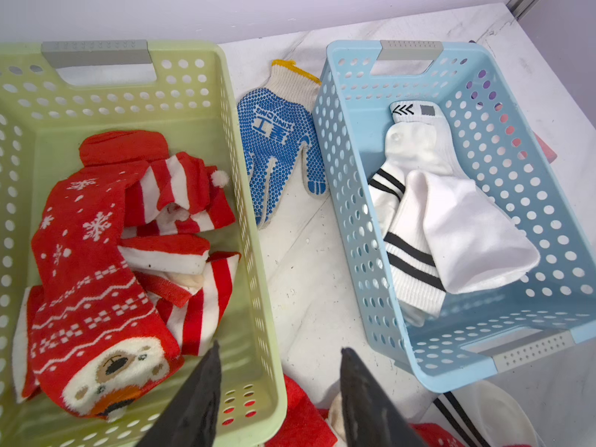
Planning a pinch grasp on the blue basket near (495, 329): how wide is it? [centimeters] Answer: 22.1 cm
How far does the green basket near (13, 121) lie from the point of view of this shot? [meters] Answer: 0.234 m
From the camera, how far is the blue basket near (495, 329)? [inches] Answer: 9.3 in
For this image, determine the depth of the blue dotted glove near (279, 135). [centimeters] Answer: 30.5 cm
